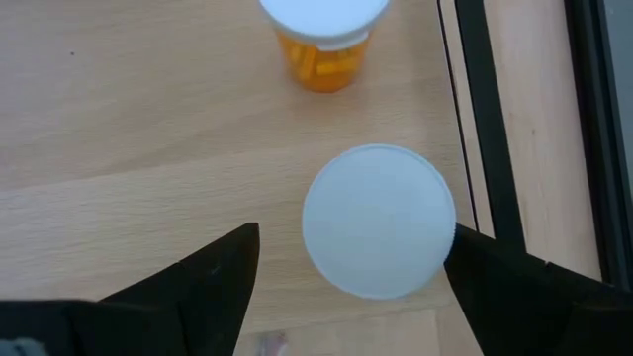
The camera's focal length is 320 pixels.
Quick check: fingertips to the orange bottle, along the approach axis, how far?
0.008 meters

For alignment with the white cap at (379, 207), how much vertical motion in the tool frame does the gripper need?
0.017 meters up

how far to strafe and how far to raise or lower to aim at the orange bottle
0.008 meters left, 0.064 meters up

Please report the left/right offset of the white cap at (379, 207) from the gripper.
0.007 meters right

